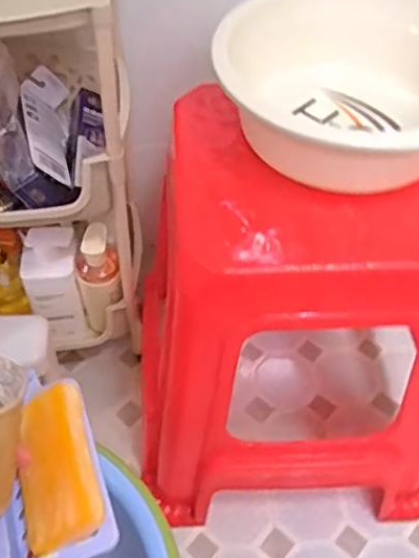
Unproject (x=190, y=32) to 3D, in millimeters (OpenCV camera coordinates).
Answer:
(-27, -344, 853)

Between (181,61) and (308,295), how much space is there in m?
0.472

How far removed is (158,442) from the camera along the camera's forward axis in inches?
30.72

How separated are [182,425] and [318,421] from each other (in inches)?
12.55

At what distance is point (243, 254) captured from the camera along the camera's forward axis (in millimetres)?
547

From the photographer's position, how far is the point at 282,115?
0.676 m

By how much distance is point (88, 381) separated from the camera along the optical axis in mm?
990

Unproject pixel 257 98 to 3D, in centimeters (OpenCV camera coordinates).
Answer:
(5.0, -19.1, 65.4)

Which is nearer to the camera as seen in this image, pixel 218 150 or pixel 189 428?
pixel 218 150

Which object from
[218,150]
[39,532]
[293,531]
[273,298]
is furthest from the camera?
[293,531]

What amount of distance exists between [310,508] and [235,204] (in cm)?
50.1

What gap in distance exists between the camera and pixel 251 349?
3.451 ft

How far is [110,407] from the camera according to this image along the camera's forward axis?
0.967m

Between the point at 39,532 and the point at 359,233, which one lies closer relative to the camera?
the point at 39,532

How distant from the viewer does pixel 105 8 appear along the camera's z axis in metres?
0.550

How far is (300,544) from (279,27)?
647 mm

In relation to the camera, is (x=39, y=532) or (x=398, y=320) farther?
(x=398, y=320)

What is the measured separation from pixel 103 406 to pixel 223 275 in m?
0.498

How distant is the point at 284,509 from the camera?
0.883 m

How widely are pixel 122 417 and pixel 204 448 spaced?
241 mm

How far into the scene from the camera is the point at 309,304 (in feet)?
1.873

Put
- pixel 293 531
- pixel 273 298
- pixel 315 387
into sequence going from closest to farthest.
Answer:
pixel 273 298, pixel 293 531, pixel 315 387

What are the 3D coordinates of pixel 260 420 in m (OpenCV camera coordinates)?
(0.077, 0.216, 0.969)
